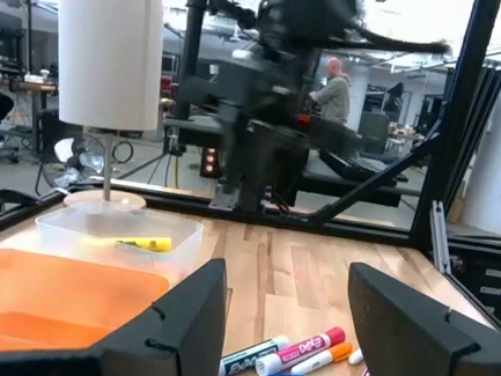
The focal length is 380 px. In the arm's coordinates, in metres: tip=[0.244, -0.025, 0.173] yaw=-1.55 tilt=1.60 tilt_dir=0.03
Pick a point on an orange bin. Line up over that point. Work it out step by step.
Orange bin: pixel (12, 302)
Where the gripper would land: below the picture
Gap right in the picture ≈ -0.242 m
Gap up in the picture ≈ 0.241 m
Picture right, in the arm's axes = (cos(yaw), sin(yaw)) = (cos(-1.55), sin(-1.55)) = (0.021, -1.000)
Picture up, in the arm's axes = (-sin(yaw), cos(yaw)) = (1.000, 0.021)
Move = gap right × picture right + gap up × picture up = -0.242 × (0.021, -1.000) + 0.241 × (1.000, 0.021) = (0.236, 0.247) m
New position = tip + move = (0.244, -0.025) + (0.236, 0.247) = (0.480, 0.222) m
Length of the move = √(0.236² + 0.247²) = 0.342 m
Lined up before the move (within 0.02 m)? 0.342 ≥ 0.02, so no
